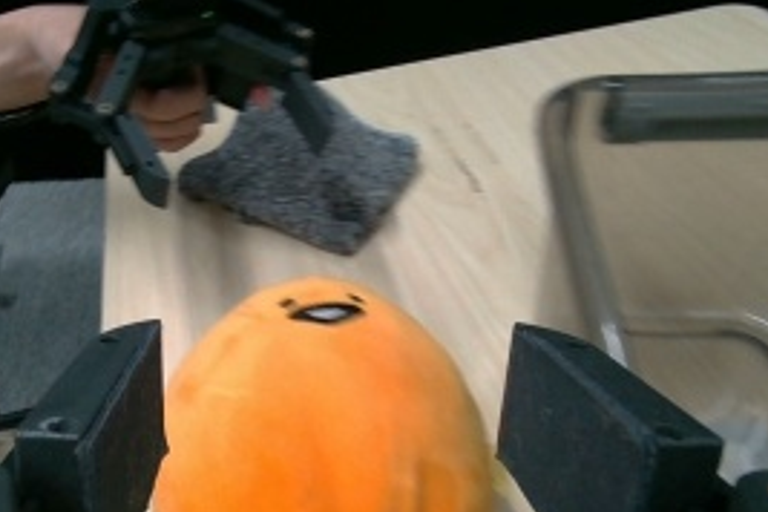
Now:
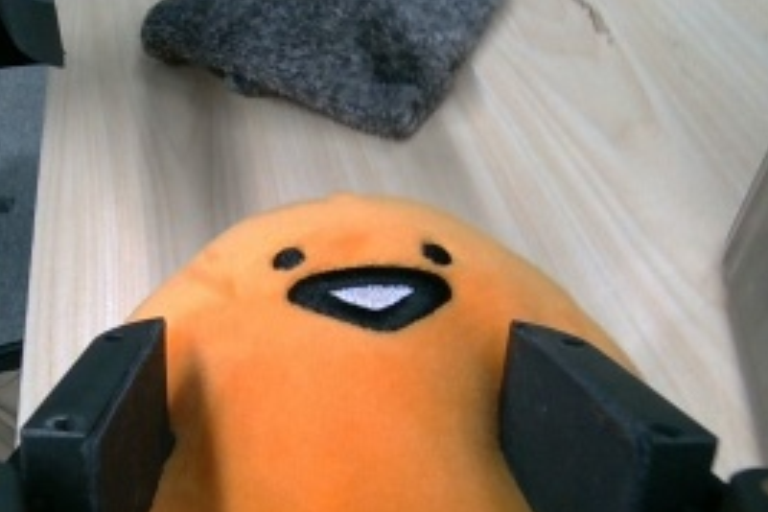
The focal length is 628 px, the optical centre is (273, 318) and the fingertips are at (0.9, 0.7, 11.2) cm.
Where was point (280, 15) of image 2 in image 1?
[271, 176]
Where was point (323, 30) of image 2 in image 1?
[299, 186]
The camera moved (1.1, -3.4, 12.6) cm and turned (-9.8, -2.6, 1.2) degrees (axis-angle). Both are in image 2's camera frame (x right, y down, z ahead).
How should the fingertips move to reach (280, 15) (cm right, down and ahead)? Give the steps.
Match in image 1: (271, 176)
Lens distortion: small
Corrected for the turn = (271, 176) rotated by (9.8, 2.6, -1.2) degrees = (296, 57)
Parallax in y = 57 - 15 = 42 px
Pixels from centre = 57 - 318 = -261 px
Depth = (focal length * move down - pixels from centre * move ahead) / parallax = (628 * (-3.4) - (-261) * 12.6) / 42 = (-2135.2 - (-3288.6)) / 42 = 1153.4 / 42 = 27.5 cm
Right of the camera = (x - centre x) * depth / focal length = (280 - 273) * 27.5 / 628 = 0.3 cm
Down from the camera = (y - centre y) * depth / focal length = (15 - 318) * 27.5 / 628 = -13.3 cm
Offset = (right, down, depth) - fingertips = (0.3, -13.3, 27.5) - (0.9, 0.7, 11.2) = (-0.6, -14.0, 16.3) cm
If I closed now, would that point be between the fingertips? no
